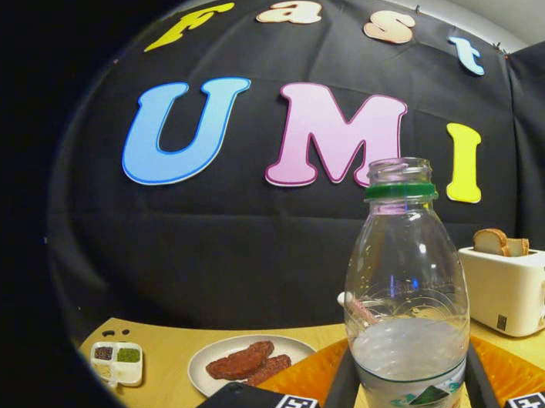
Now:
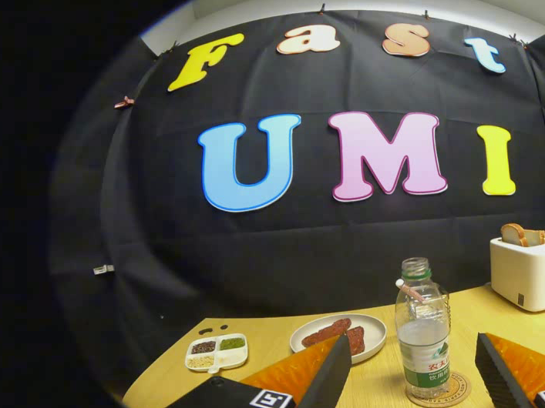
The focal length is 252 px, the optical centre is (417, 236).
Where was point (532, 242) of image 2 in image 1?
[514, 252]
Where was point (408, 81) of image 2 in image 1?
[381, 64]
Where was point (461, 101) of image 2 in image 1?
[434, 94]
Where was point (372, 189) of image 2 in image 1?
[316, 175]
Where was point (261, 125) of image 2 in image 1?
[205, 86]
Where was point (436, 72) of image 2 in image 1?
[413, 62]
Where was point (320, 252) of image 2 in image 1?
[239, 249]
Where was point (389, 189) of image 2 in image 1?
[337, 178]
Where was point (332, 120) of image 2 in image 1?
[285, 89]
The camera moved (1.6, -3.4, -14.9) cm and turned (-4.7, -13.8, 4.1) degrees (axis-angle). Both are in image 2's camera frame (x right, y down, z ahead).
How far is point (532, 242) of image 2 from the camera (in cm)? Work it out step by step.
Same point in image 1: (514, 252)
Lens distortion: too large to triangulate
Depth by eye ≈ 53.7 cm
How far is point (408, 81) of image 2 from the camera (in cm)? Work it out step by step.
Same point in image 1: (381, 64)
Lens distortion: too large to triangulate
Depth by eye ≈ 68.3 cm
